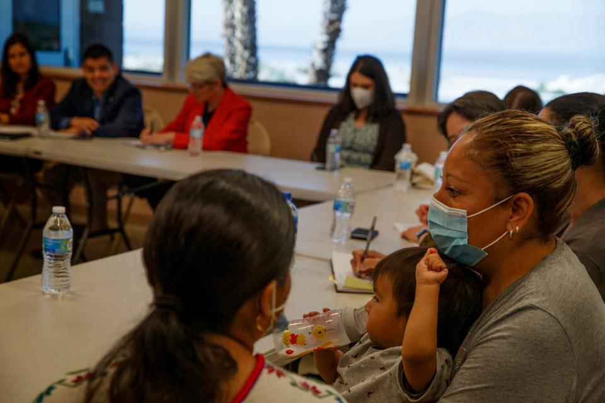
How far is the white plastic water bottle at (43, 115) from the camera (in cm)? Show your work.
Edges: (42, 99), (42, 136)
Actual size ≈ 24.5 cm
Size in pixels = 136 − 99 = 37 px
Focal length ≈ 670 px
Depth = focal length × actual size / size in pixels = 670 × 24.5 / 37 = 443.6 cm
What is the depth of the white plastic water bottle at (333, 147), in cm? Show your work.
Edges: (335, 128), (331, 171)
Actual size ≈ 26.2 cm
Size in pixels = √((335 − 331)² + (171 − 128)²) = 43 px
Depth = focal length × actual size / size in pixels = 670 × 26.2 / 43 = 408.2 cm
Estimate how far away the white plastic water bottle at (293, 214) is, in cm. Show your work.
Edges: (283, 191), (297, 232)
Actual size ≈ 13.7 cm
Size in pixels = √((297 − 283)² + (232 − 191)²) = 43 px
Depth = focal length × actual size / size in pixels = 670 × 13.7 / 43 = 213.5 cm
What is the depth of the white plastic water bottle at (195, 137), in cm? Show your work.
Edges: (198, 115), (194, 155)
Actual size ≈ 25.5 cm
Size in pixels = √((198 − 194)² + (155 − 115)²) = 40 px
Depth = focal length × actual size / size in pixels = 670 × 25.5 / 40 = 427.1 cm
